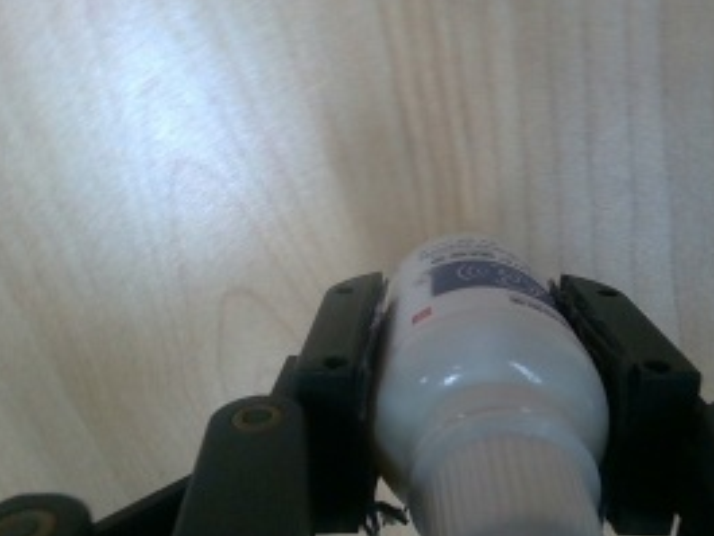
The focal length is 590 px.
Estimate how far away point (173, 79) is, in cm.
11.1
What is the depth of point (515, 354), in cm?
7.3
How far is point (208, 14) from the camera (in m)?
0.107
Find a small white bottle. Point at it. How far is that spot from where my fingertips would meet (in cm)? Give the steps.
Where the fingertips would meet: pixel (457, 332), depth ≈ 11.2 cm
Small white bottle: pixel (489, 413), depth ≈ 6.7 cm
Forward = object depth − fingertip depth = 6.7 − 11.2 = -4.5 cm
Right of the fingertips ≈ 0.0 cm
Down from the fingertips ≈ 0.7 cm
Distance = √(forward² + right² + down²) = √((-4.5)² + 0.0² + 0.7²) = 4.6 cm
